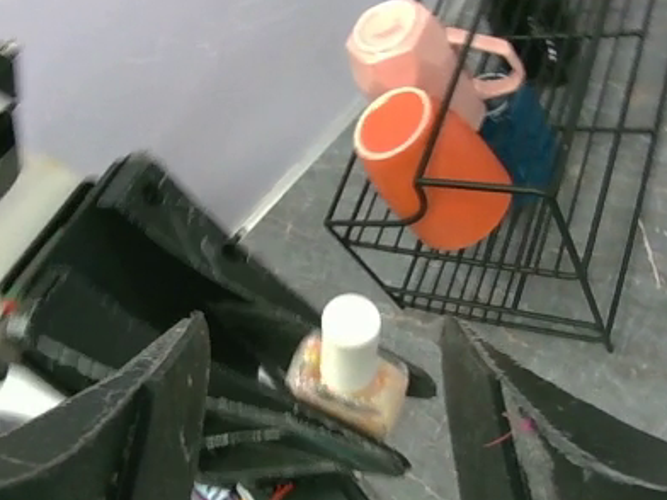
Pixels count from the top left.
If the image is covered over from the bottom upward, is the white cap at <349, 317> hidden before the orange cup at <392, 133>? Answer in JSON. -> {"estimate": "yes"}
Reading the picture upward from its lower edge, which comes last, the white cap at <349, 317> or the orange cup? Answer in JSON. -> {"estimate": "the orange cup"}
